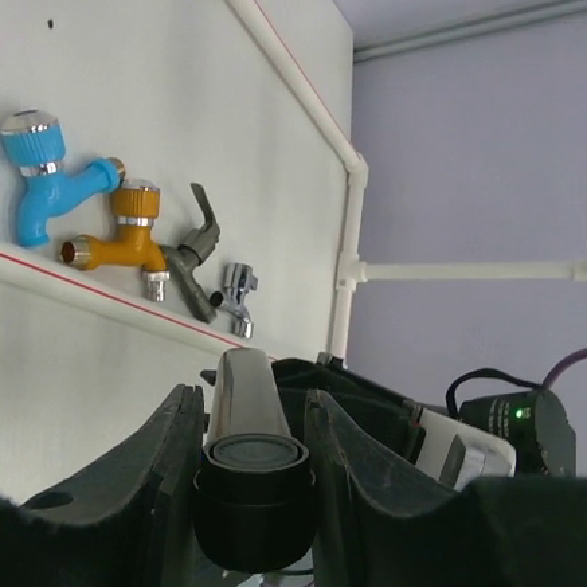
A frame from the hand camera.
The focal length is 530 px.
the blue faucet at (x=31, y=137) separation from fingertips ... 27.8 cm.
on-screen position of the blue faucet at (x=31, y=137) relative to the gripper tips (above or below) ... Above.
